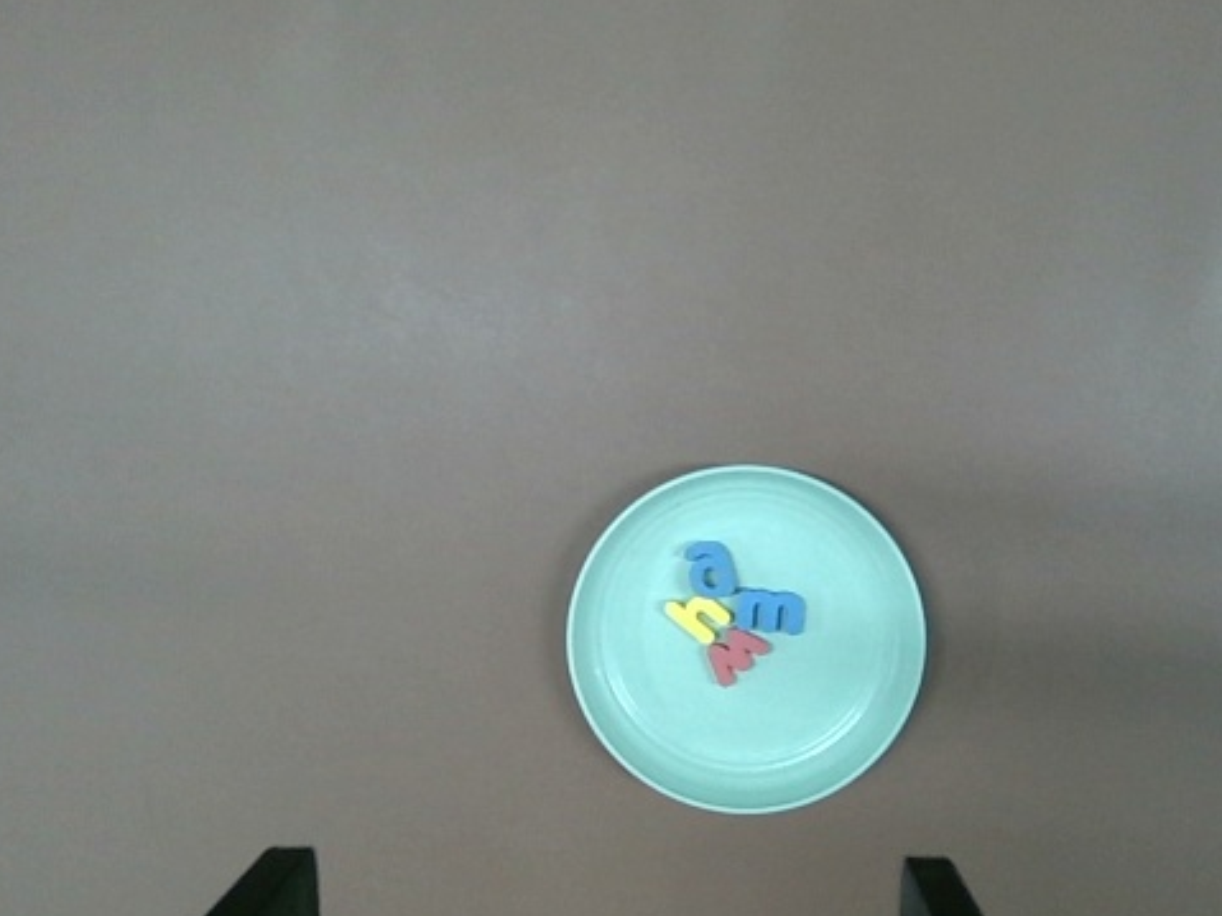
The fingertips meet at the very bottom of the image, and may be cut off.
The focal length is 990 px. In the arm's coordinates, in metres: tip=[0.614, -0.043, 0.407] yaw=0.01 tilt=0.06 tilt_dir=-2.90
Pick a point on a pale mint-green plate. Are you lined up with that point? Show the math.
Pale mint-green plate: pixel (764, 743)
Going straight down, the gripper lands at: (695, 568)
Gap right in the image ≈ 0.039 m
Gap up in the image ≈ -0.105 m
Image right, in the arm's axes = (cos(yaw), sin(yaw)) = (cos(0.01), sin(0.01)) = (1.000, 0.010)
Image up, in the arm's axes = (-sin(yaw), cos(yaw)) = (-0.010, 1.000)
Move = gap right × image right + gap up × image up = 0.039 × (1.000, 0.010) + (-0.105) × (-0.010, 1.000) = (0.040, -0.105) m
New position = tip + move = (0.614, -0.043) + (0.040, -0.105) = (0.654, -0.148) m
Distance to move = √(0.040² + (-0.105)²) = 0.112 m
Lined up (within 0.02 m)? 0.112 ≥ 0.02, so no
